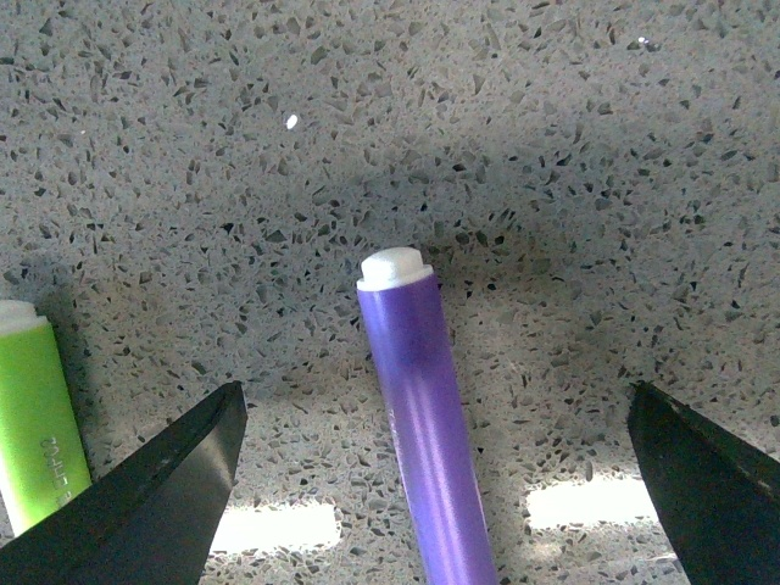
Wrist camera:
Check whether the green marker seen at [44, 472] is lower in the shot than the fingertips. Yes.
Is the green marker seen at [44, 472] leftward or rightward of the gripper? Confirmed: left.
